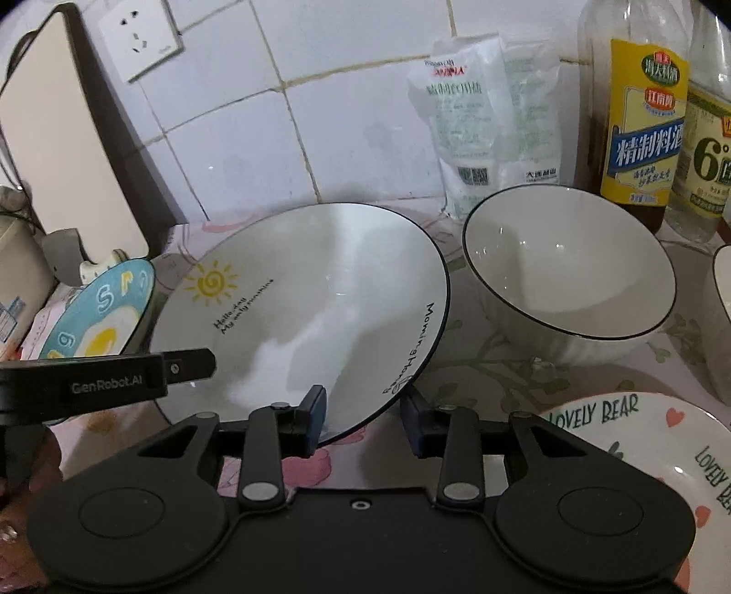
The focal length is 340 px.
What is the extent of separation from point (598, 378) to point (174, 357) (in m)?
0.226

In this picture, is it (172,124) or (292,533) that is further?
(172,124)

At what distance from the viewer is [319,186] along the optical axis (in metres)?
0.324

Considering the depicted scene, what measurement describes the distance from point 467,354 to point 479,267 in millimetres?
51

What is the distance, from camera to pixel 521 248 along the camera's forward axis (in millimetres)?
188

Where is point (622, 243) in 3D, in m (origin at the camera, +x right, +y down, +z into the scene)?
(0.157, -0.044, 0.155)

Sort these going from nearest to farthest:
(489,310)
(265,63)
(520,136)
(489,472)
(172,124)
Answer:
(489,472)
(489,310)
(520,136)
(265,63)
(172,124)

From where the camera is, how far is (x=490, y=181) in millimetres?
224

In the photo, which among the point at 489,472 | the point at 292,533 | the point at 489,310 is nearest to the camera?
the point at 292,533

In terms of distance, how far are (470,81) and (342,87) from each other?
0.109 metres

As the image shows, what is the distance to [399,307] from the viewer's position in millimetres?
207

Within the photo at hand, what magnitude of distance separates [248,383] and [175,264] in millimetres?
208

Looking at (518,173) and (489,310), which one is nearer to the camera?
(489,310)

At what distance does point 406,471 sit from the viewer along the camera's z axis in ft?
0.505

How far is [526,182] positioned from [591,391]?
158mm

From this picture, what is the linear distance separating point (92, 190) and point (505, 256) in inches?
17.34

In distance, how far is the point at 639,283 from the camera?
14.3 centimetres

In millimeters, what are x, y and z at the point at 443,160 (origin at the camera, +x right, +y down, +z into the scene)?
(66, -124, 242)

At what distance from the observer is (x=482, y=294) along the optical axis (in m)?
0.150

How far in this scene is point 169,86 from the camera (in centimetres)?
24.2

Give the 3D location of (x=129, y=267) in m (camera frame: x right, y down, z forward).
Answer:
(-0.254, -0.055, 0.311)

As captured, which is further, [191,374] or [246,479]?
[191,374]

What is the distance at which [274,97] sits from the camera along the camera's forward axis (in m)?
0.253
